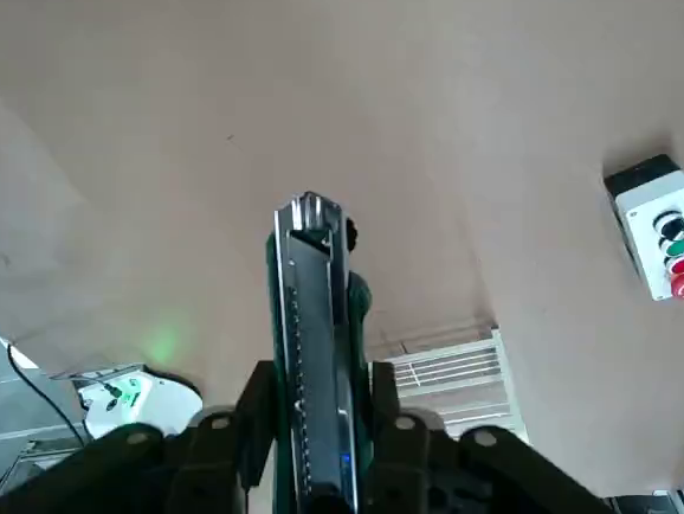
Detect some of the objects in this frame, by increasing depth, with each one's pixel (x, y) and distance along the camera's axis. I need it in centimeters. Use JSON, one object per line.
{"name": "white wire rack", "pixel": [468, 385], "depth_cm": 80.6}
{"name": "white electronic device", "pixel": [167, 404], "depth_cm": 81.7}

